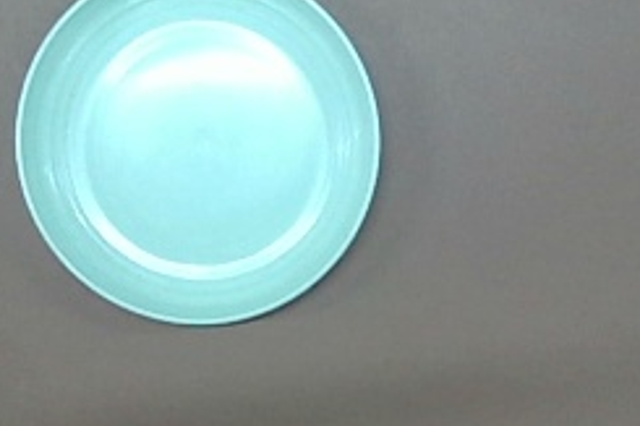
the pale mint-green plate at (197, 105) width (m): 0.200
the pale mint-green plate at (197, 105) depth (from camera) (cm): 56.6
